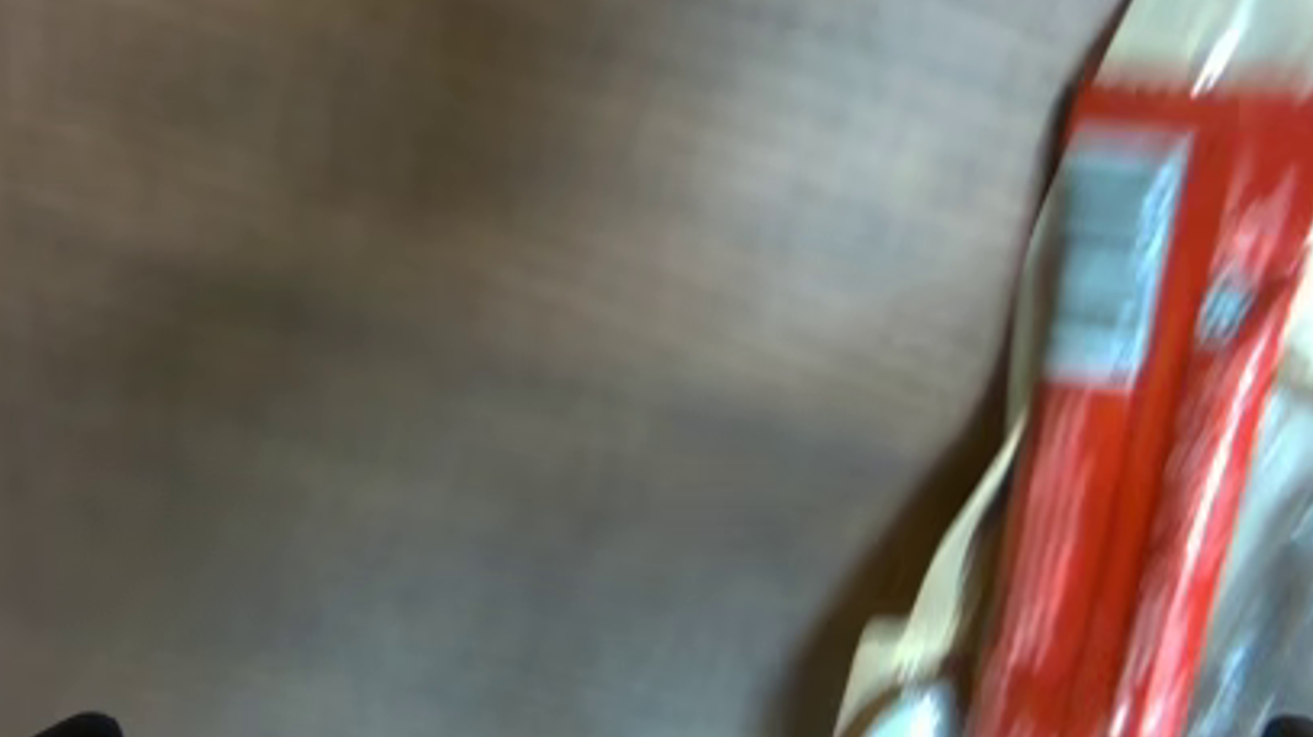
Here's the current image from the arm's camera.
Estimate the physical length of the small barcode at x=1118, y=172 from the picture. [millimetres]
35 mm.
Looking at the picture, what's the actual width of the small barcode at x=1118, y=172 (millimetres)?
14 mm.
